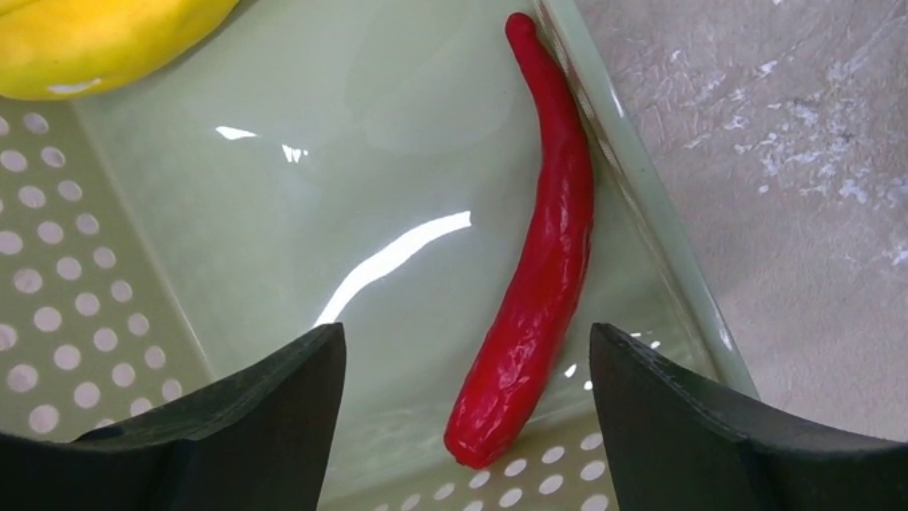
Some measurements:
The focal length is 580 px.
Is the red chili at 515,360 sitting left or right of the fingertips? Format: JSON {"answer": "right"}
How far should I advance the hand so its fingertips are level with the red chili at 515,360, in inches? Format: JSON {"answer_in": 0.9}
